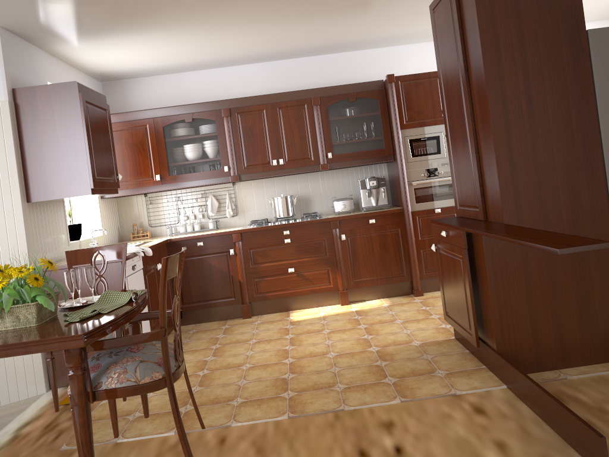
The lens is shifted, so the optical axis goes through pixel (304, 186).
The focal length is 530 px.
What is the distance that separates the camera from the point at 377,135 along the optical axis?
4972 mm

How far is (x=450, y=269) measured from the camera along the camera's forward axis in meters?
3.17

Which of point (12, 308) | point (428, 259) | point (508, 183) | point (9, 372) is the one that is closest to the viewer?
point (12, 308)

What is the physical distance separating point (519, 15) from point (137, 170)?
3.53 metres

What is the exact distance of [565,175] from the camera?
2757 millimetres

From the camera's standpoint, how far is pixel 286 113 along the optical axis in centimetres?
495

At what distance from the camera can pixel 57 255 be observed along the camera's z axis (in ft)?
12.8

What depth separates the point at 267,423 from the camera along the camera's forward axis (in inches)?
102

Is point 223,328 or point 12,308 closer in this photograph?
point 12,308

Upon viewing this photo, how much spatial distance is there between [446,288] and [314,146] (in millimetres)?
2085

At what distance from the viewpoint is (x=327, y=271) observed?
484cm

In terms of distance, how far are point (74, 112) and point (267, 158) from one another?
1.86 meters

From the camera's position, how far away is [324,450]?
2.25m

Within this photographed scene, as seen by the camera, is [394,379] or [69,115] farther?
[69,115]

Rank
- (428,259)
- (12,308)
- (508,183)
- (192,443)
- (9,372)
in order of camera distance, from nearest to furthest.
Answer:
(12,308) → (192,443) → (508,183) → (9,372) → (428,259)

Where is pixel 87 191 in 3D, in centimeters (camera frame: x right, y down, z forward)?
(-147, 3, 356)

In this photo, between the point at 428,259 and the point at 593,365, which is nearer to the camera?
the point at 593,365

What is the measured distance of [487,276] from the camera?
9.01ft

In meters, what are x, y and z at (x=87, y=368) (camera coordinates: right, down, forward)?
(-0.71, 0.60, 1.73)

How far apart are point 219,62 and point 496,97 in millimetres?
3128

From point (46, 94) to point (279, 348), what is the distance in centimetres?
238

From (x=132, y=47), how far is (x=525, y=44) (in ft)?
9.98

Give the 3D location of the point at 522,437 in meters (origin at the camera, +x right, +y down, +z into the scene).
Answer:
(0.89, 1.03, 2.15)
